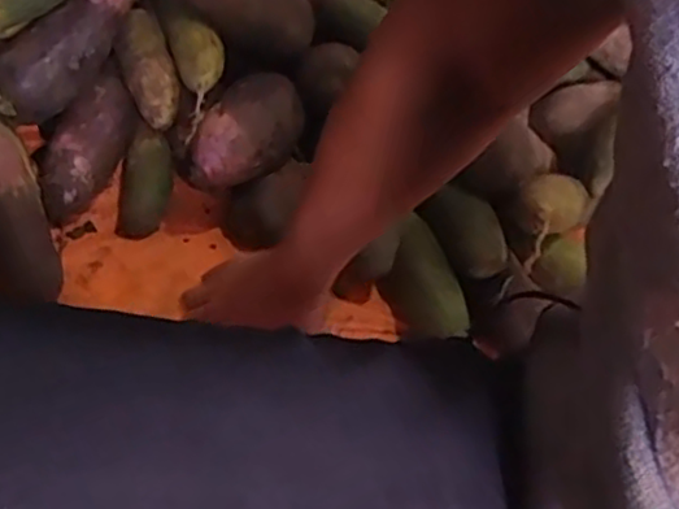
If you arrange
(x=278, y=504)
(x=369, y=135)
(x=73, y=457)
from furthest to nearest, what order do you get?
(x=369, y=135), (x=278, y=504), (x=73, y=457)

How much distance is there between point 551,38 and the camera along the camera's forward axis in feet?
1.166

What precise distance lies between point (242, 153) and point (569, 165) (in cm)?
34.2

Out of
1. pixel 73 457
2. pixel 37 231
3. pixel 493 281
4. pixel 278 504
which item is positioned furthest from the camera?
pixel 493 281

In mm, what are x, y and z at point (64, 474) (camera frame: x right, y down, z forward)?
(-70, 56, 198)

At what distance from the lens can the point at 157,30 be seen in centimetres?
79.4

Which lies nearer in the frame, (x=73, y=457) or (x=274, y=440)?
(x=73, y=457)

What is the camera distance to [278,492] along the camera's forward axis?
0.238 m

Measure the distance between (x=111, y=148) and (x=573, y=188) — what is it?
1.465ft

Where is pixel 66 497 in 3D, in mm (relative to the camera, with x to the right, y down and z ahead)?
(-69, 62, 197)

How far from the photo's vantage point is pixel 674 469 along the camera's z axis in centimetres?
24.6

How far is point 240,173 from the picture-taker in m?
0.743

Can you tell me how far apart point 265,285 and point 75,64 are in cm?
34.6

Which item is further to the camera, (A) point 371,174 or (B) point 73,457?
(A) point 371,174

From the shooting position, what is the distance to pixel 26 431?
19.8 centimetres

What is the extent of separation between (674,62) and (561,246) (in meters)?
0.611

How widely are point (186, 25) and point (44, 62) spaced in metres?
0.152

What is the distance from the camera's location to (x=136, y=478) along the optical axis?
0.692ft

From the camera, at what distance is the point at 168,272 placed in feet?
2.482

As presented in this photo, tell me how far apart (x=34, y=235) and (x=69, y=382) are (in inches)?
19.98

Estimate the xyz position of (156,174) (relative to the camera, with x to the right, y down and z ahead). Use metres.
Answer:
(-0.181, -0.079, 0.774)

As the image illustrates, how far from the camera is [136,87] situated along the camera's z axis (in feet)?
2.564

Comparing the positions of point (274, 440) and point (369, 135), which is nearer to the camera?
point (274, 440)
